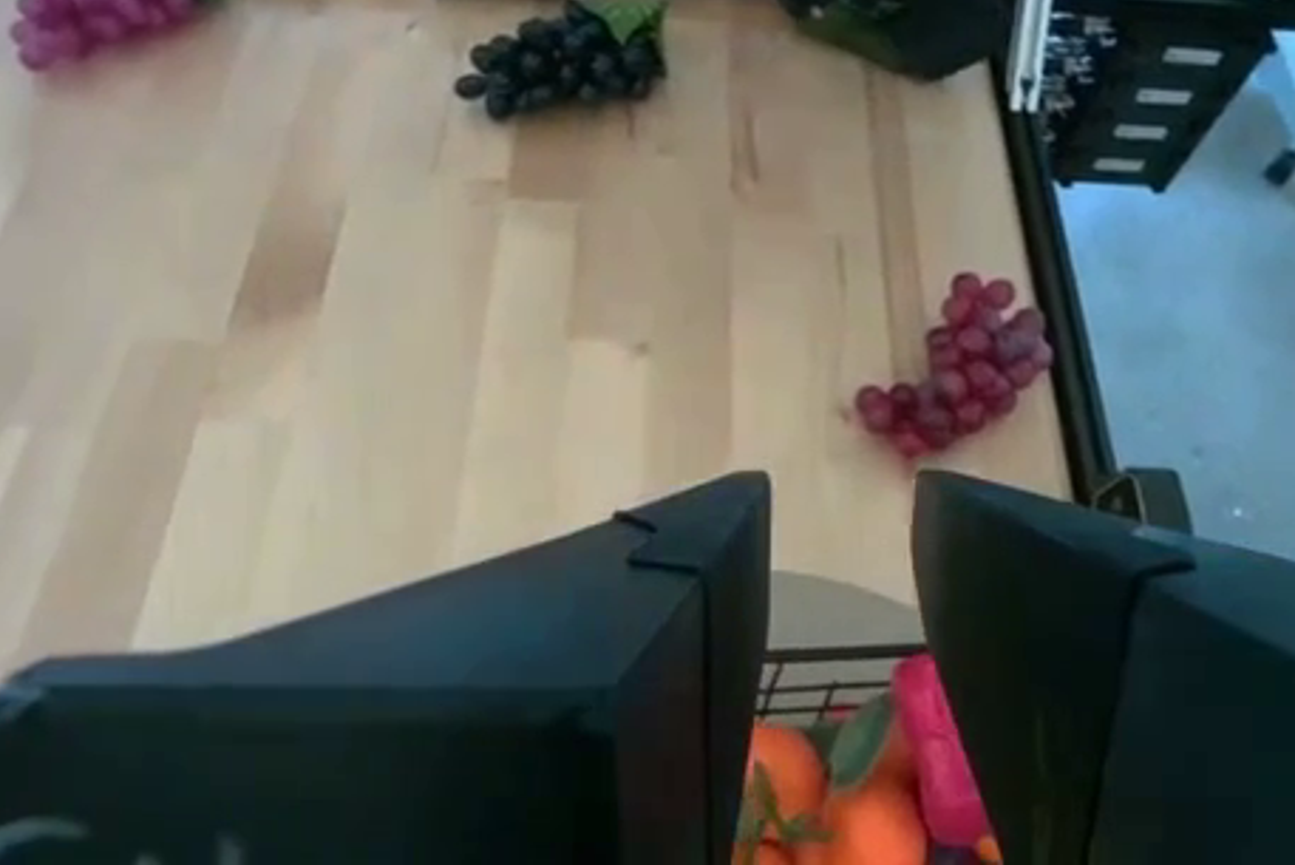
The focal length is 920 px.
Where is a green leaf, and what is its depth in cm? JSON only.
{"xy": [857, 750], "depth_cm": 33.4}
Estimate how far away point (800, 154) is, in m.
0.63
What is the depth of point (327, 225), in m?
0.56
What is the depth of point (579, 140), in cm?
61.7
